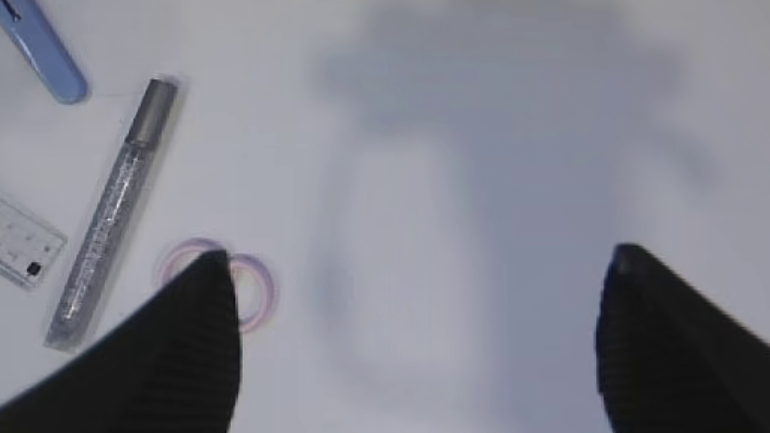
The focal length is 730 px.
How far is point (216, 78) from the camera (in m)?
0.357
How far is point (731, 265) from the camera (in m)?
0.333
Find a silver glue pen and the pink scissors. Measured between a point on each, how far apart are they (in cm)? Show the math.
Silver glue pen: pixel (111, 217), depth ~ 34.1 cm
Pink scissors: pixel (265, 285), depth ~ 34.3 cm
Gap across the image ~ 7.7 cm
Depth gap = 34.3 - 34.1 = 0.2 cm
Distance = sqrt(gap across the image**2 + depth gap**2) = sqrt(7.7**2 + 0.2**2) = 7.7 cm
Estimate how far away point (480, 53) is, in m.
0.352
